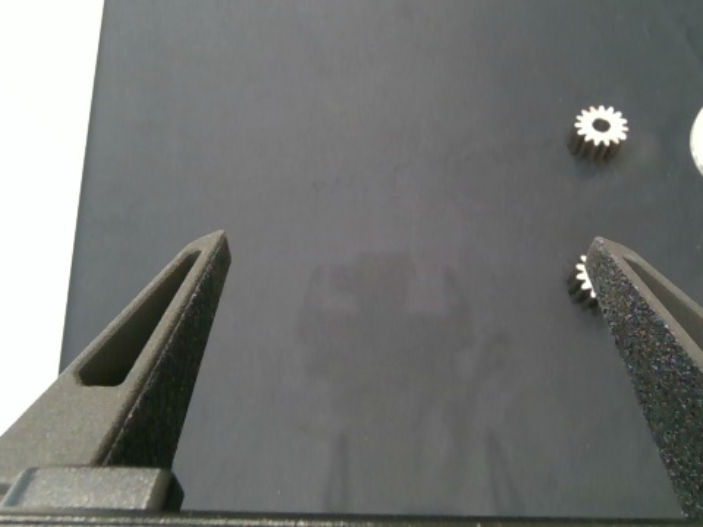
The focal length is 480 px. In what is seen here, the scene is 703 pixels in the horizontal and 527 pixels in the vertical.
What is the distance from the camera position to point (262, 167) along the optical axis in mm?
440

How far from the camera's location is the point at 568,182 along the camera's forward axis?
0.395m

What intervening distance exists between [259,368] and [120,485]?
1.008 feet

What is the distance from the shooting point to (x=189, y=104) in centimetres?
48.4

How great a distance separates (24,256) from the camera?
1.417ft

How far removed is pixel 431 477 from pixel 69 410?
0.950ft

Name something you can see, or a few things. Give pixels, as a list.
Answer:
- gear (582, 275)

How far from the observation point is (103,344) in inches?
3.38

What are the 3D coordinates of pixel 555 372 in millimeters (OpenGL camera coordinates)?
(147, -78, -334)

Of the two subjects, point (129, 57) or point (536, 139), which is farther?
point (129, 57)

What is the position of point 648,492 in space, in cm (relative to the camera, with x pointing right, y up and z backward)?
(19.1, -14.8, -29.7)

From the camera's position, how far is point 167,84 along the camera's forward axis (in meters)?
0.500

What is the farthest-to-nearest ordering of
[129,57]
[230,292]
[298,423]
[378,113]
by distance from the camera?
1. [129,57]
2. [378,113]
3. [230,292]
4. [298,423]

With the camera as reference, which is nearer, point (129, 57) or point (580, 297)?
point (580, 297)

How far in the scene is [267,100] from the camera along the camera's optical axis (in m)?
0.475

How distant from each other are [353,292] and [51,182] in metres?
0.318

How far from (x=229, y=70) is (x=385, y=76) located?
0.164m

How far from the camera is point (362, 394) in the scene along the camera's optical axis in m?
0.346
